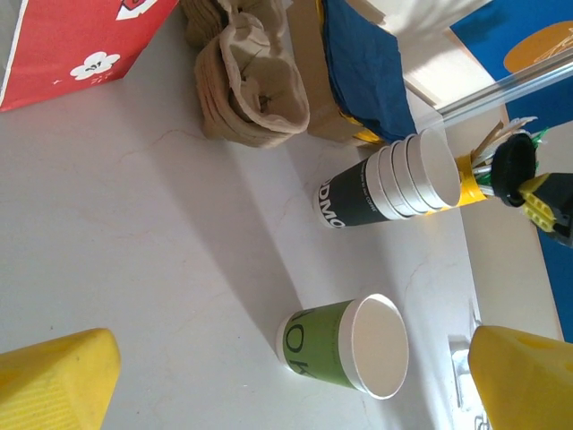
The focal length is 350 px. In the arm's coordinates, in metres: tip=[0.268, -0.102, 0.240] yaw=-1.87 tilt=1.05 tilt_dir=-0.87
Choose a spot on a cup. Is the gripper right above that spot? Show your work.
Cup: at (346, 344)
Going straight down, the gripper lands at: (76, 350)
Offset right in the picture ≈ 0.173 m
Offset up in the picture ≈ 0.004 m
Picture right, in the arm's axes = (cos(yaw), sin(yaw)) = (cos(-1.87), sin(-1.87)) = (-0.295, -0.956)
Picture up, in the arm's axes = (-sin(yaw), cos(yaw)) = (0.956, -0.295)
Move = offset right × picture right + offset up × picture up = 0.173 × (-0.295, -0.956) + 0.004 × (0.956, -0.295) = (-0.047, -0.167) m
New position = tip + move = (0.268, -0.102) + (-0.047, -0.167) = (0.221, -0.269) m
Length of the move = √((-0.047)² + (-0.167)²) = 0.173 m
Lined up (within 0.02 m)? 0.173 ≥ 0.02, so no
